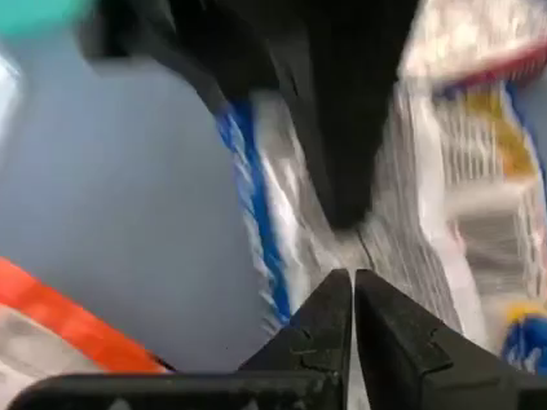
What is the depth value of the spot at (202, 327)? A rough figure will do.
18 cm

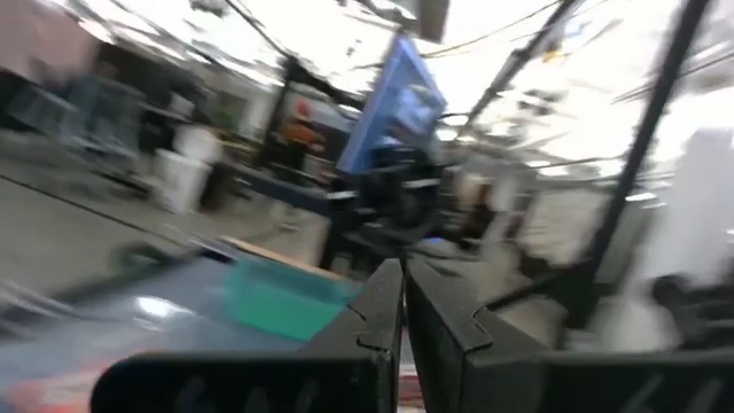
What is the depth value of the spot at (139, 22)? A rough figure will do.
446 cm

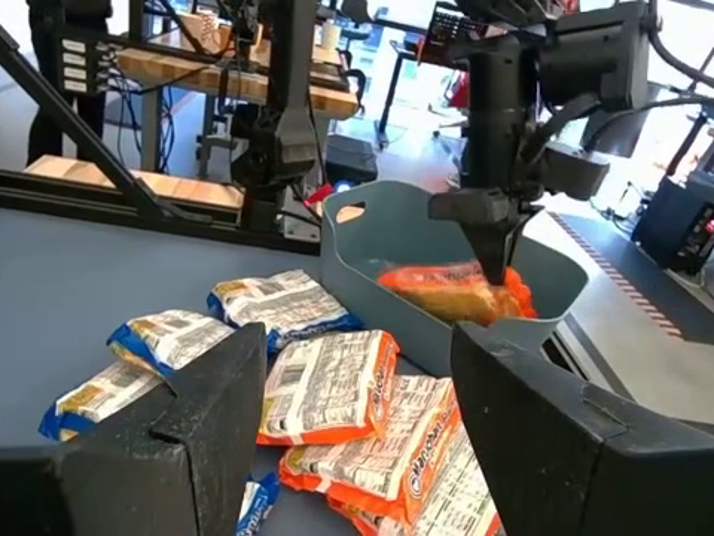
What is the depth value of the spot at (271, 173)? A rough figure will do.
60 cm

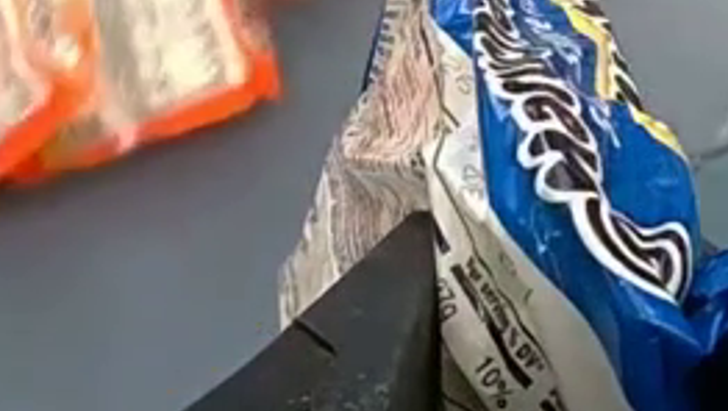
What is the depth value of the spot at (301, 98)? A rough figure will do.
37 cm

